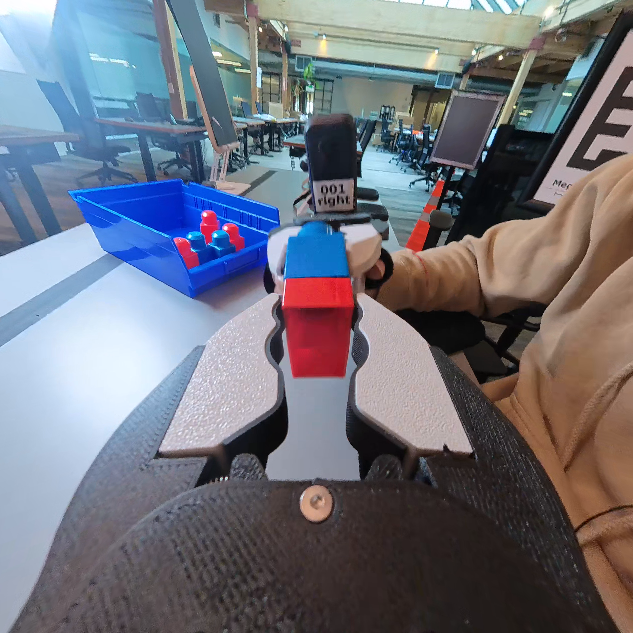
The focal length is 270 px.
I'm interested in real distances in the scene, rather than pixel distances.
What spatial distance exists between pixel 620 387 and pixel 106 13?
7.301 meters

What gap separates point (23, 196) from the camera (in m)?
2.705

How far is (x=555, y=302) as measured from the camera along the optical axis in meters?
0.331

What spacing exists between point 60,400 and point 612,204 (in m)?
0.581

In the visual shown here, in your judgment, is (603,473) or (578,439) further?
(578,439)

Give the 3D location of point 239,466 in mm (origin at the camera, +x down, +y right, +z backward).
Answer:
(32, -16, -59)

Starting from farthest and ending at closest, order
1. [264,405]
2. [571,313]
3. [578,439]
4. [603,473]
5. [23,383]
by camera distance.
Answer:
[571,313] → [23,383] → [578,439] → [603,473] → [264,405]

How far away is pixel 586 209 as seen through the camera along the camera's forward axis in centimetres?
30.6

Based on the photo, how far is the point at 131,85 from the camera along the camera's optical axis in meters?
4.898

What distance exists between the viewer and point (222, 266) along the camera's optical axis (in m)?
0.429

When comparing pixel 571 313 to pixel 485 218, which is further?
pixel 485 218

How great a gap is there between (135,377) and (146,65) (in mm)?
7186

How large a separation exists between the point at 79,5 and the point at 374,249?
6988 mm

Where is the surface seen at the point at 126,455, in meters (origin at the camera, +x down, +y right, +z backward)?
(0.031, -0.042, -0.061)

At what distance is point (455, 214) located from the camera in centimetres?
331.8

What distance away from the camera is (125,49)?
4.669 meters

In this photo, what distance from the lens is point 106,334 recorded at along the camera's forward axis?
34.4 centimetres
